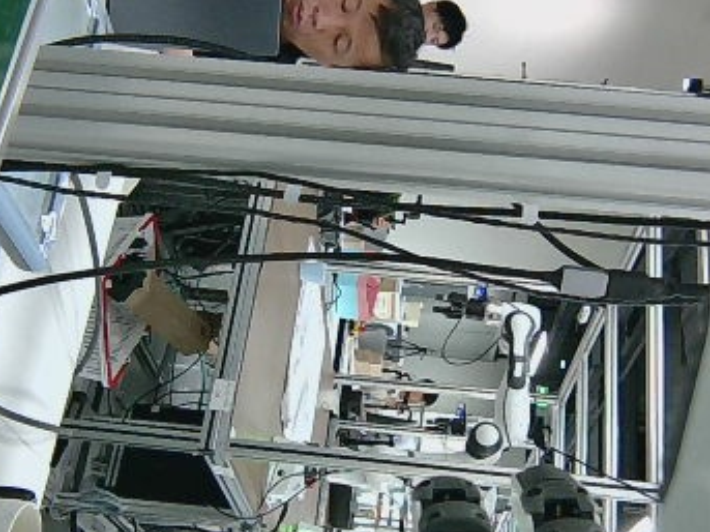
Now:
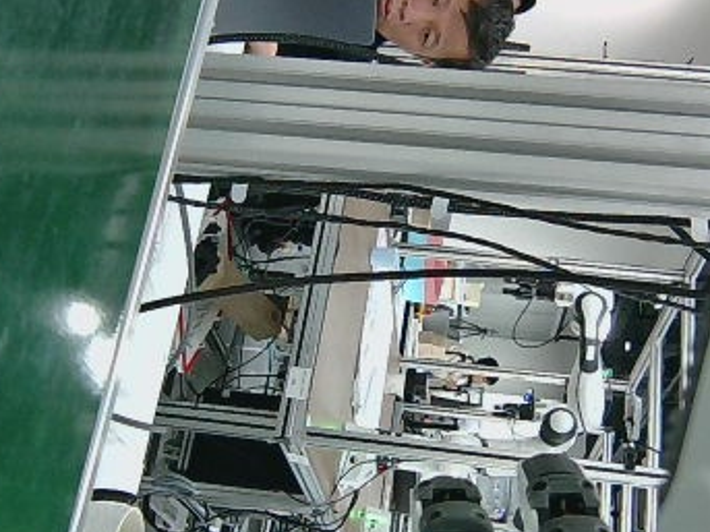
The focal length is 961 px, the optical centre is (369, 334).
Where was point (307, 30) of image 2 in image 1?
[209, 36]
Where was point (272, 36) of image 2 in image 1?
[172, 39]
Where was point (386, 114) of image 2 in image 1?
[239, 106]
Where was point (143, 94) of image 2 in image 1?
out of view
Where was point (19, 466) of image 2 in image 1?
out of view
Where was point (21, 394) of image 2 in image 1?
out of view
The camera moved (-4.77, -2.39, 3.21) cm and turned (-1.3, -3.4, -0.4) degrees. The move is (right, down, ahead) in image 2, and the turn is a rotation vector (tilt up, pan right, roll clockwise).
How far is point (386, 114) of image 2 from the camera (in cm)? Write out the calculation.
Same point in image 1: (239, 106)
Lens distortion: small
With the camera's turn undone = (239, 106) rotated by (1.3, 3.4, 0.4) degrees = (298, 84)
Parallax in x = 298 − 386 = -88 px
Pixels from centre = 298 − 369 = -71 px
Depth = (focal length × move right − pixels from centre × move ahead) ÷ parallax = (961 × (-4.77) − (-71) × 3.21) ÷ (-88) = (-4583.97 − (-227.91)) ÷ (-88) = -4356.06 ÷ (-88) = 49.5 cm
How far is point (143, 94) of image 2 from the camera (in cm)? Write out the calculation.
Same point in image 1: out of view, so can't triangulate
Depth ≈ 29.8 cm
